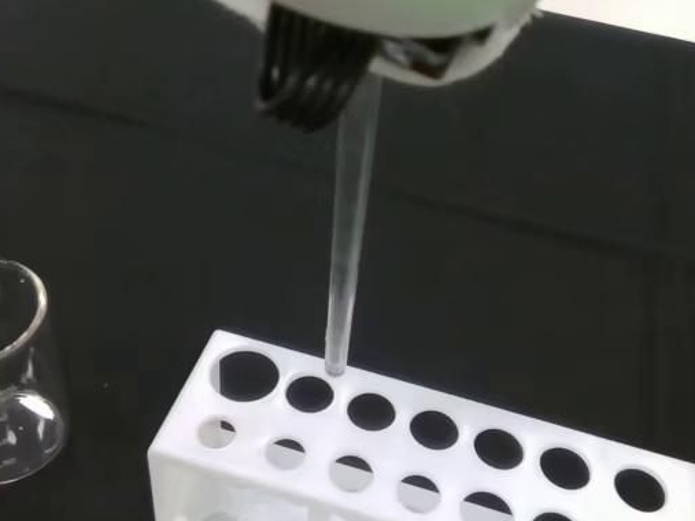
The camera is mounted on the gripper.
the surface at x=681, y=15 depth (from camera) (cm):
88.9
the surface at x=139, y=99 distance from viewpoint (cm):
67.7
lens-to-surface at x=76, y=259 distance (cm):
54.4
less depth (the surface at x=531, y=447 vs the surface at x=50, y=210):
surface at x=531, y=447
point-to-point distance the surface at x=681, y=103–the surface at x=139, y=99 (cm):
47.6
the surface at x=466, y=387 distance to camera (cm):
49.9
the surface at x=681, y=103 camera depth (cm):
75.4
